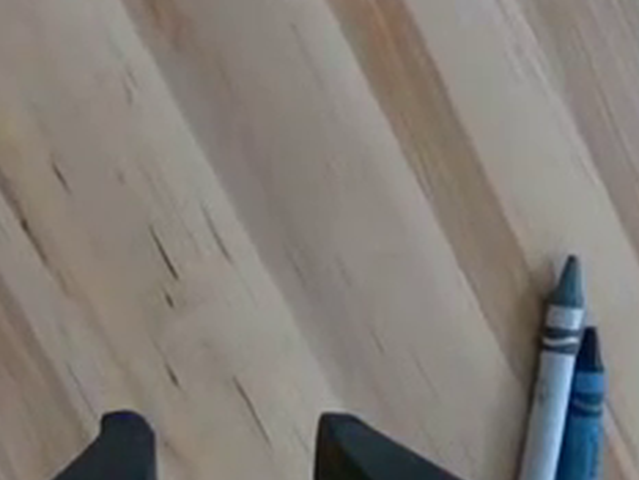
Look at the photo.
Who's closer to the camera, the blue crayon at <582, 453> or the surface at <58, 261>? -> surface at <58, 261>
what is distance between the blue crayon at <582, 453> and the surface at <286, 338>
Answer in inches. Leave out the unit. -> 3.3
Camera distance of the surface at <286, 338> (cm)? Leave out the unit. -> 22.2
